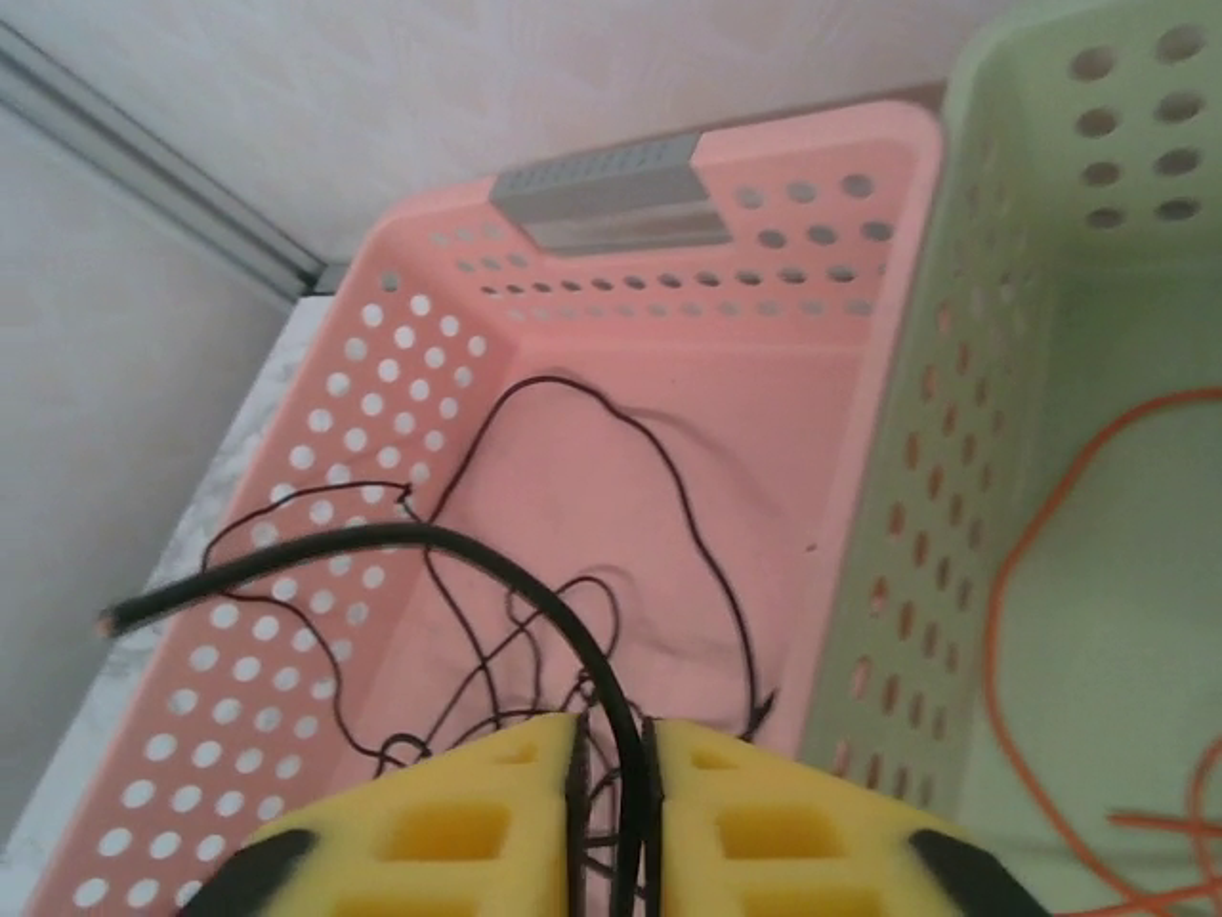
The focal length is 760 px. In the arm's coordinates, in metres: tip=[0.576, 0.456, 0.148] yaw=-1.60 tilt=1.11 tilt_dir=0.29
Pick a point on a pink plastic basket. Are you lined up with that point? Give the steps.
Pink plastic basket: pixel (749, 344)
Going straight down, the gripper lands at: (880, 841)
Offset right in the picture ≈ -0.011 m
Offset up in the picture ≈ 0.148 m
Picture right, in the arm's axes = (cos(yaw), sin(yaw)) = (cos(-1.60), sin(-1.60)) = (-0.029, -1.000)
Picture up, in the arm's axes = (-sin(yaw), cos(yaw)) = (1.000, -0.029)
Move = offset right × picture right + offset up × picture up = -0.011 × (-0.029, -1.000) + 0.148 × (1.000, -0.029) = (0.148, 0.007) m
Target = tip + move = (0.576, 0.456) + (0.148, 0.007) = (0.724, 0.463) m
Distance to move = √(0.148² + 0.007²) = 0.148 m
Lined up (within 0.02 m)? 0.148 ≥ 0.02, so no
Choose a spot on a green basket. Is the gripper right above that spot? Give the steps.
Green basket: pixel (1066, 306)
Going straight down, the gripper lands at: (880, 841)
Offset right in the picture ≈ 0.075 m
Offset up in the picture ≈ 0.123 m
Picture right, in the arm's axes = (cos(yaw), sin(yaw)) = (cos(-1.60), sin(-1.60)) = (-0.029, -1.000)
Picture up, in the arm's axes = (-sin(yaw), cos(yaw)) = (1.000, -0.029)
Move = offset right × picture right + offset up × picture up = 0.075 × (-0.029, -1.000) + 0.123 × (1.000, -0.029) = (0.121, -0.079) m
Target = tip + move = (0.576, 0.456) + (0.121, -0.079) = (0.697, 0.377) m
Distance to move = √(0.121² + (-0.079)²) = 0.145 m
Lined up (within 0.02 m)? 0.145 ≥ 0.02, so no
